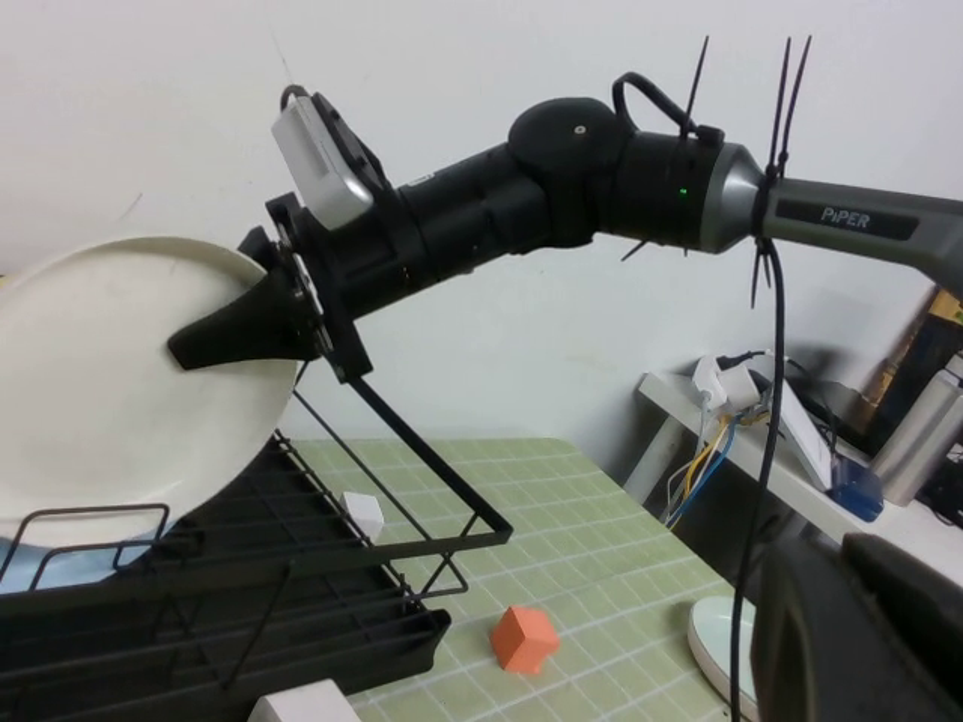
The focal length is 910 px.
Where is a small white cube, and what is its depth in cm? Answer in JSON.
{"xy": [363, 507], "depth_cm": 80.0}
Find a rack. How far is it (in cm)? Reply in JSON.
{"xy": [196, 609], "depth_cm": 61.9}
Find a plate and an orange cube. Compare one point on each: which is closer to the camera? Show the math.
Plate: pixel (109, 424), depth ≈ 52.0 cm
Orange cube: pixel (522, 638), depth ≈ 76.0 cm
Compare the depths: 52.0 < 76.0
Closer to the camera: plate
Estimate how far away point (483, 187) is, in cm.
50.7
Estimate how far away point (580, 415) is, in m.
1.366
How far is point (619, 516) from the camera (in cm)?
120.8
